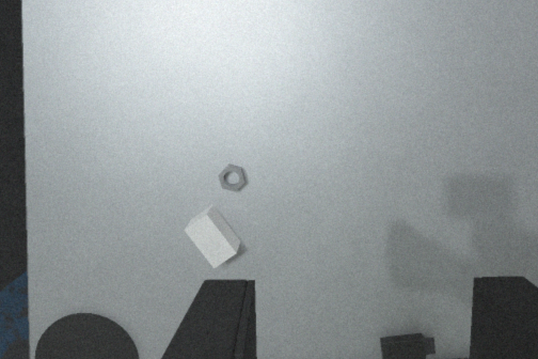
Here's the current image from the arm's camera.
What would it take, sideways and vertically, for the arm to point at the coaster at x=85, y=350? Shift 7.7 inches left and 7.4 inches down.
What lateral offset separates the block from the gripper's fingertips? Just about 3.0 inches left.
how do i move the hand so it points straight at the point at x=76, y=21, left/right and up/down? It needs 7.2 inches left and 3.7 inches up.
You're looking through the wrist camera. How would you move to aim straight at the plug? Translate 3.4 inches right and 7.0 inches down.
